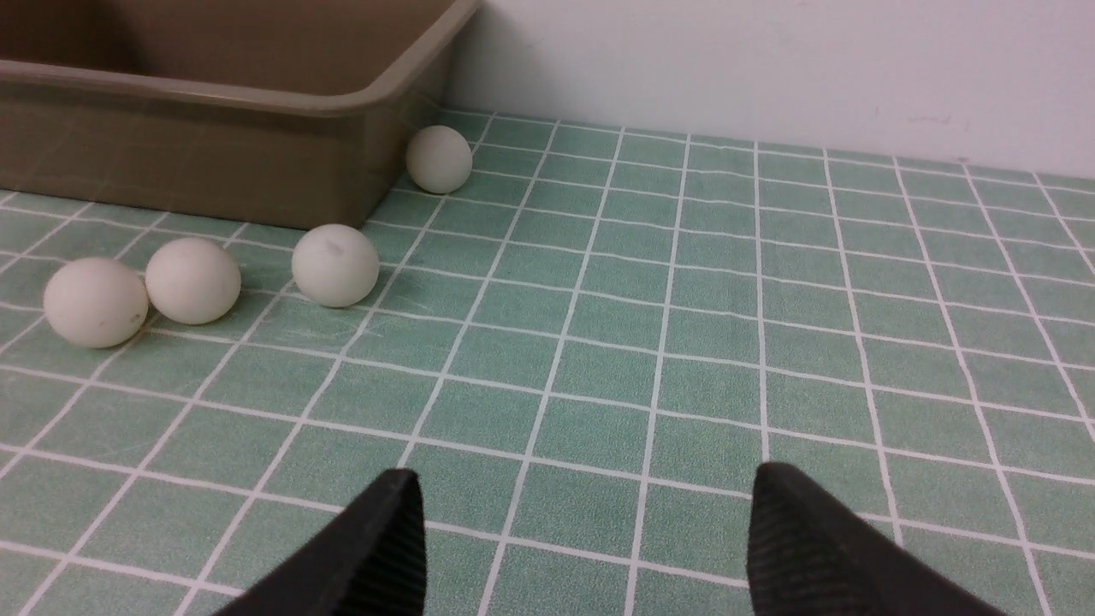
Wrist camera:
Input: Taking depth into account, what's the distance between the olive-brown plastic box at (233, 109) and the small white plastic ball at (336, 259)? Use a full sentence.
Output: A straight line from the olive-brown plastic box at (233, 109) to the small white plastic ball at (336, 259) would be 8.9 centimetres long.
Input: How far is the small white plastic ball at (336, 259) from me, looking through this camera? Use a full sentence.
Output: The small white plastic ball at (336, 259) is at a depth of 35.4 centimetres.
Input: how wide would u say the small white plastic ball at (336, 259) is
Use a full sentence.
Output: The breadth of the small white plastic ball at (336, 259) is about 3.9 centimetres.
Input: From where this photo was taken, how far away is the olive-brown plastic box? Use a full sentence.
Output: Along the camera's viewing axis, the olive-brown plastic box is 36.7 centimetres out.
